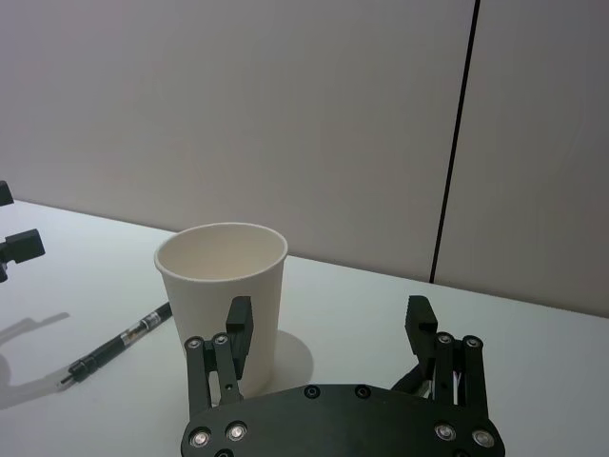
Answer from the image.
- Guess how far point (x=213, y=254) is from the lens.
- 30.0 cm
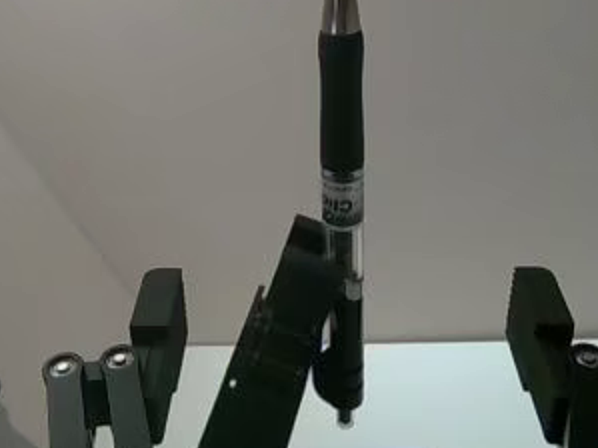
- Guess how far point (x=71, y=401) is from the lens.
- 15.0 cm
